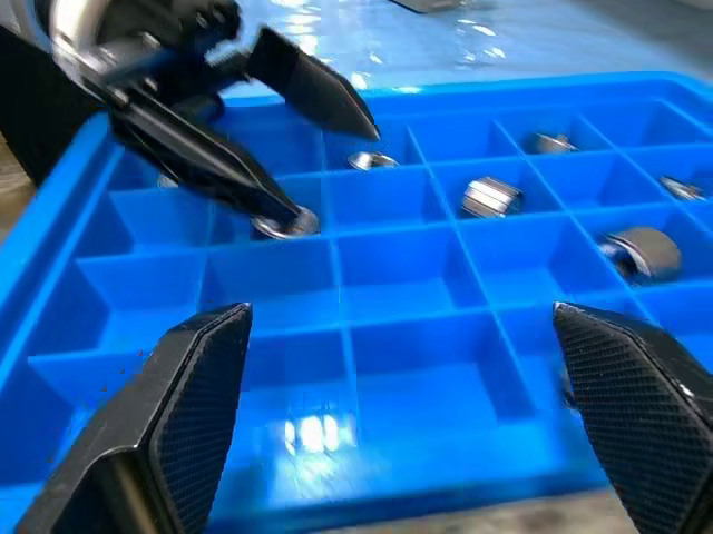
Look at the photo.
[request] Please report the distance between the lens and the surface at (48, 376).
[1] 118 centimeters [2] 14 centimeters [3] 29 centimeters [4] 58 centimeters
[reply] 2
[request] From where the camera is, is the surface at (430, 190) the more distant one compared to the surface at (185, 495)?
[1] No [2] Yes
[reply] 2
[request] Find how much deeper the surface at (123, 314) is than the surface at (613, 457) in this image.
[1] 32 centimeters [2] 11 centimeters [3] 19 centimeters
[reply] 2
